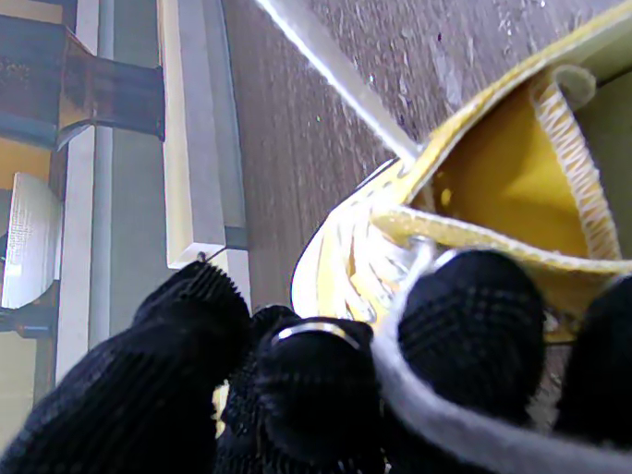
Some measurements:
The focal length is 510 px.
Need to know the nearer one: the spot at x=139, y=113 or the spot at x=428, y=66. Answer in a sentence.

The spot at x=428, y=66 is closer.

Need to know the nearer one: the spot at x=139, y=407 or the spot at x=140, y=187. Answer in a sentence.

The spot at x=139, y=407 is closer.

Need to know the nearer one: the spot at x=127, y=184 or the spot at x=433, y=322. Answer in a sentence.

The spot at x=433, y=322 is closer.

Now find how far the spot at x=139, y=113 is from the spot at x=140, y=187. Tell me briefly.

Roughly 99 millimetres in a straight line.

